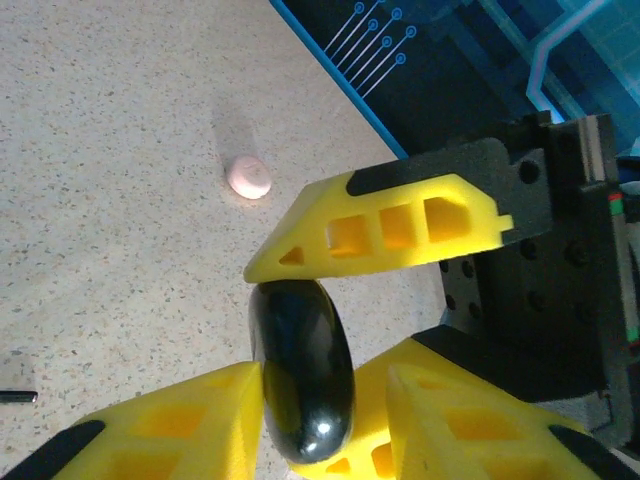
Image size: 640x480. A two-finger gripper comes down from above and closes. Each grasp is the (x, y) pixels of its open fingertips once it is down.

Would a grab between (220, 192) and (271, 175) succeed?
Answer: Yes

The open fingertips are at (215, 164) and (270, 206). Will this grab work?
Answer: Yes

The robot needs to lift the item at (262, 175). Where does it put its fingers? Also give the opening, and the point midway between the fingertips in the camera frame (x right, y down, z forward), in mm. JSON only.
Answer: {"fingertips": [[220, 160], [271, 202]], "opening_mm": 67, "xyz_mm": [-77, -60, 408]}

